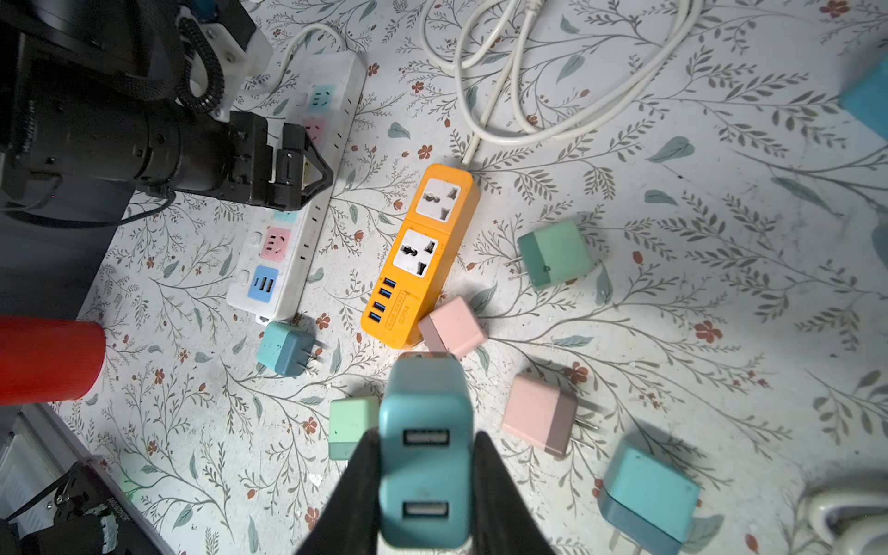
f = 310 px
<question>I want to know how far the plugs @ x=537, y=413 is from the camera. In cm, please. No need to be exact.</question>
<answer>22 cm</answer>
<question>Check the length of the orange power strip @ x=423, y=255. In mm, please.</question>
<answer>158 mm</answer>
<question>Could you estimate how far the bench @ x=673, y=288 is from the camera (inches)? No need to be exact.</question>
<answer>9 in</answer>
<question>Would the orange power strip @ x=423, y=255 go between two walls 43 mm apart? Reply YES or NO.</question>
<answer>NO</answer>
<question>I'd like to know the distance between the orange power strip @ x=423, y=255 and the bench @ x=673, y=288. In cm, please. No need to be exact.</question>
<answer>19 cm</answer>
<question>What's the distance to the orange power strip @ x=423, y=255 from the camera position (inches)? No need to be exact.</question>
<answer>11 in</answer>
